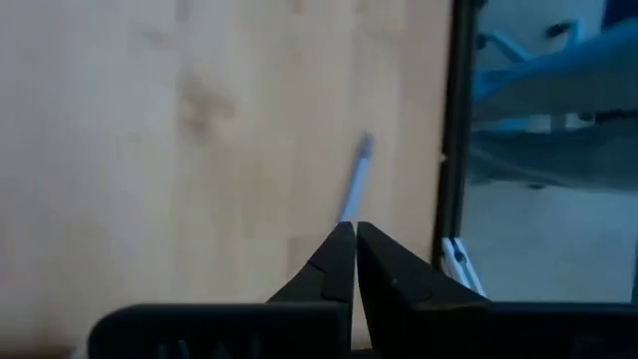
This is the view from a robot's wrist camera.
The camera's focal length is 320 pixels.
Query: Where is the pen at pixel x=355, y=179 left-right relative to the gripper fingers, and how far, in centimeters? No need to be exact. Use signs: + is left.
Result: -2
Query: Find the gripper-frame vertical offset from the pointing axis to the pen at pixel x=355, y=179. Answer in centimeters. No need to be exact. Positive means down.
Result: 4
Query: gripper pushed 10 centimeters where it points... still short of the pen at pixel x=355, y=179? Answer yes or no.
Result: Yes
